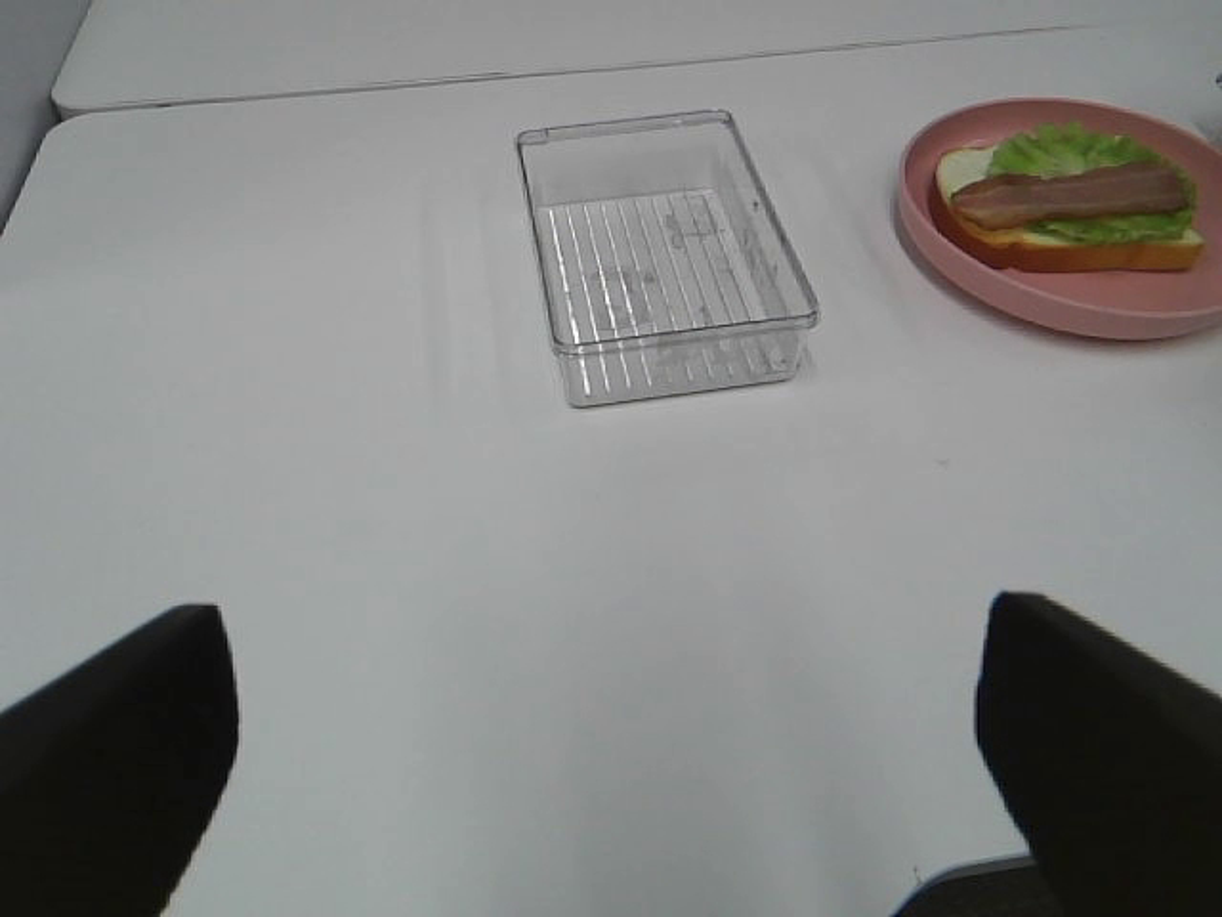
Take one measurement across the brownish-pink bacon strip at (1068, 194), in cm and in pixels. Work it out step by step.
Real size ≈ 13.0 cm
Edges: (955, 206), (1182, 183)
Apparent size = √((1182 − 955)² + (206 − 183)²) = 228 px
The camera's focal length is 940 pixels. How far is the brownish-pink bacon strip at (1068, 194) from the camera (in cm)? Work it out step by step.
Depth = focal length × real size / apparent size = 940 × 13.0 / 228 = 53.6 cm
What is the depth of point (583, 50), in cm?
72.4
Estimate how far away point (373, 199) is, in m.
0.604
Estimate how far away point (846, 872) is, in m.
0.338
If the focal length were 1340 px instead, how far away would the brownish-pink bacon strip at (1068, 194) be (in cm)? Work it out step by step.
Depth = focal length × real size / apparent size = 1340 × 13.0 / 228 = 76.4 cm
